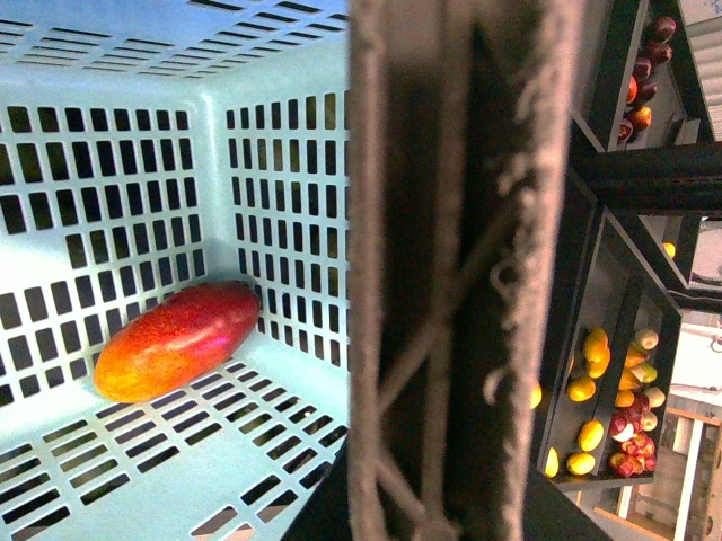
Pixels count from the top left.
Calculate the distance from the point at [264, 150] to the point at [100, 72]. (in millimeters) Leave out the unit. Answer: 102
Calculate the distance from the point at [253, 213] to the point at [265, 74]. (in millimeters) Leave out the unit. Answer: 87
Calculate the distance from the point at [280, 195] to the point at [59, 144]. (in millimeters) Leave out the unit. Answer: 119
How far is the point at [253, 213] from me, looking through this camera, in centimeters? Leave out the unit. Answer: 30.2
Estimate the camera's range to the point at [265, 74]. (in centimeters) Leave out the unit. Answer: 26.8
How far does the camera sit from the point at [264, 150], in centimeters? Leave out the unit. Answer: 30.1
